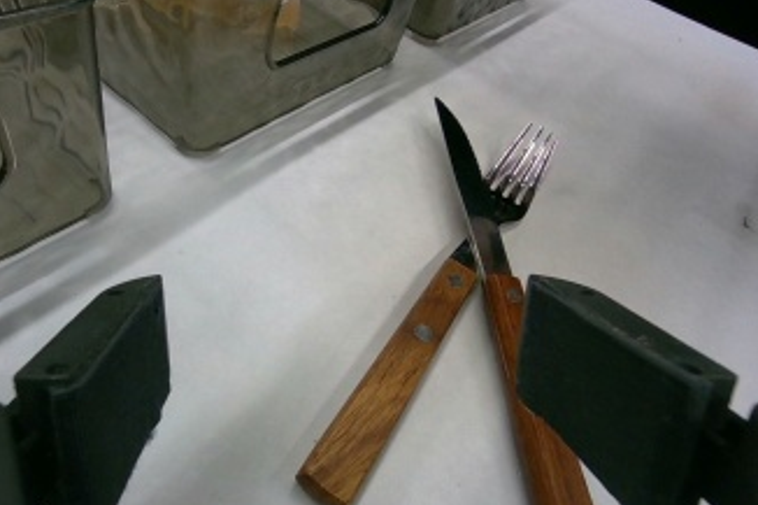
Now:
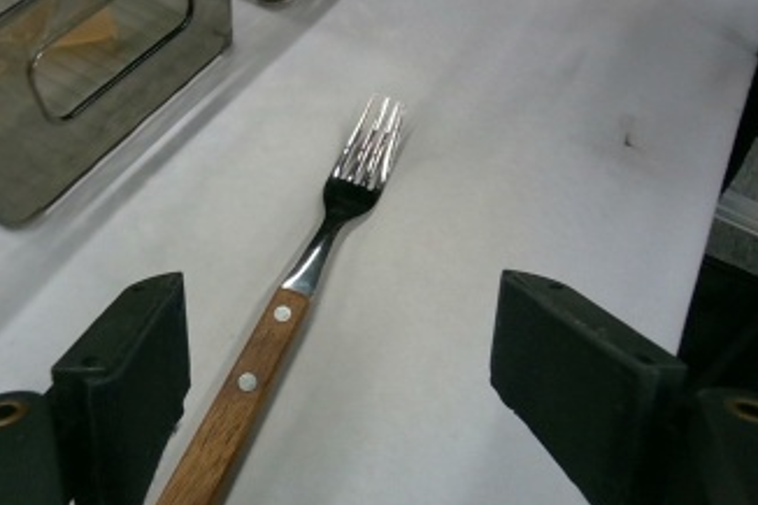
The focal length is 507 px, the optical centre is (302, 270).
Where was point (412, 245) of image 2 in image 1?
[558, 260]
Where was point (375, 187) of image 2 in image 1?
[522, 203]
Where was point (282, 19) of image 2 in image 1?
[434, 55]
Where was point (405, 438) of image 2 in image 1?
hidden
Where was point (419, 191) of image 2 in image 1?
[562, 218]
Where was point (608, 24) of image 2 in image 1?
[716, 127]
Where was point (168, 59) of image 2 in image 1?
[353, 50]
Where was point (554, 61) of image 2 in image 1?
[673, 144]
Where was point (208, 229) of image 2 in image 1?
[370, 200]
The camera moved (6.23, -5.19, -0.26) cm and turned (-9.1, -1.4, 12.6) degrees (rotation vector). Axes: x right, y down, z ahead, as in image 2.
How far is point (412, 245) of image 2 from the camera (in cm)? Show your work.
Match in image 1: (558, 260)
Lens distortion: small
With the camera's turn undone = (558, 260) rotated by (9.1, 1.4, -12.6) degrees = (563, 119)
Shift in x = 563 - 412 = 151 px
Pixels from centre = 563 - 302 = 261 px
Depth = (focal length × move right - pixels from centre × move ahead) / shift = (507 × 6.23 - 261 × (-0.26)) / 151 = (3158.61 - (-67.86)) / 151 = 3226.47 / 151 = 21.4 cm
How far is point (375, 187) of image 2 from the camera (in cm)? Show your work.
Match in image 1: (522, 203)
Lens distortion: small
With the camera's turn undone = (522, 203) rotated by (9.1, 1.4, -12.6) degrees = (516, 67)
Shift in x = 516 - 375 = 141 px
Pixels from centre = 516 - 302 = 214 px
Depth = (focal length × move right - pixels from centre × move ahead) / shift = (507 × 6.23 - 214 × (-0.26)) / 141 = (3158.61 - (-55.64)) / 141 = 3214.25 / 141 = 22.8 cm
